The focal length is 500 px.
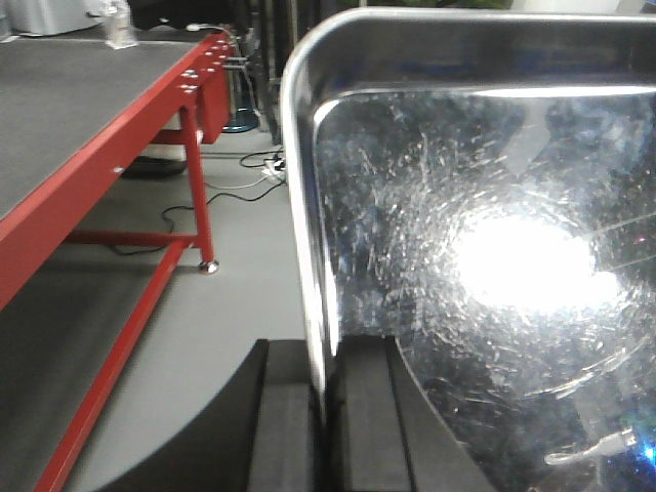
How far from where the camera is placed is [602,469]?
0.165 meters

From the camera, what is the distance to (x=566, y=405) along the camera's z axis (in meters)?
0.169

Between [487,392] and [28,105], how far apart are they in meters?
1.052

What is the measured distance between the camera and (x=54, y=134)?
3.042 ft

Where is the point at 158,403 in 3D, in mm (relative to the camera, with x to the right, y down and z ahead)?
(-429, 493, 1387)

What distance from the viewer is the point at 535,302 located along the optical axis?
17.6 centimetres

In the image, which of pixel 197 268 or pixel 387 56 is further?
pixel 197 268

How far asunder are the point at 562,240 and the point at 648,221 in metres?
0.036

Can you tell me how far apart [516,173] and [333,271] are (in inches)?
3.04

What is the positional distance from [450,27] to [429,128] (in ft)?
0.114

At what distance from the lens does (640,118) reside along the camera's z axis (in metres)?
0.196

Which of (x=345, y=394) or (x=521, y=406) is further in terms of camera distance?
(x=521, y=406)

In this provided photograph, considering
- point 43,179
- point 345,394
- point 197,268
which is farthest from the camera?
point 197,268

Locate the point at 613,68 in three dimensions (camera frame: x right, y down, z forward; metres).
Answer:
(0.111, -0.058, 0.190)

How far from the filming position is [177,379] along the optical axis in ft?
4.792

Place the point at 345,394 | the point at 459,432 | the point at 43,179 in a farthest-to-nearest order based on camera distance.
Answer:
the point at 43,179 > the point at 459,432 > the point at 345,394

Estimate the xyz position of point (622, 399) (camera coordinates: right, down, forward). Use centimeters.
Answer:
(10.4, 6.0, 17.2)

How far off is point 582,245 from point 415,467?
140 millimetres

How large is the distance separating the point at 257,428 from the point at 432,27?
0.439ft

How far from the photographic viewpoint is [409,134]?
182 mm

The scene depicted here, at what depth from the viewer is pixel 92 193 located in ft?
2.971

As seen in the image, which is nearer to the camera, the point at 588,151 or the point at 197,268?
the point at 588,151

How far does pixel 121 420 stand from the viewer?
1326 millimetres
